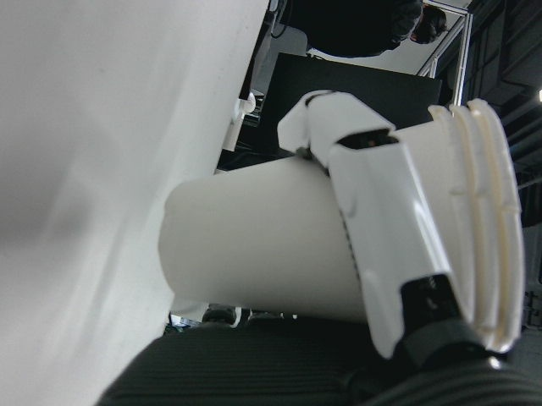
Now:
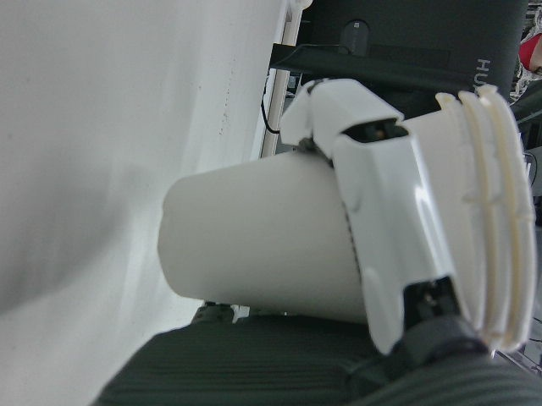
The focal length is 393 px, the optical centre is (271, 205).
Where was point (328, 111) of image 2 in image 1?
moved
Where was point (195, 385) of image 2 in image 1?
on the gripper
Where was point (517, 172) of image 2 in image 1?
moved
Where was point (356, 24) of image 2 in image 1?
hidden
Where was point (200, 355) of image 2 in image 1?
on the gripper
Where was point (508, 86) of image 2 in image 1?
hidden
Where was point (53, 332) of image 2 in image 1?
out of view
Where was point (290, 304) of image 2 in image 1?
moved
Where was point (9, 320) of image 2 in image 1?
out of view
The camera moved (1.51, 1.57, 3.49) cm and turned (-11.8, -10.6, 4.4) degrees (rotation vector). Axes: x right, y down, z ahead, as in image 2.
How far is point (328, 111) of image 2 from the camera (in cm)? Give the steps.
In image 1: it moved, so can't triangulate
Depth ~ 9.6 cm
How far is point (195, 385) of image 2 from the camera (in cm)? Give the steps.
In image 1: it moves with the camera, so can't triangulate
Depth ~ 7.7 cm
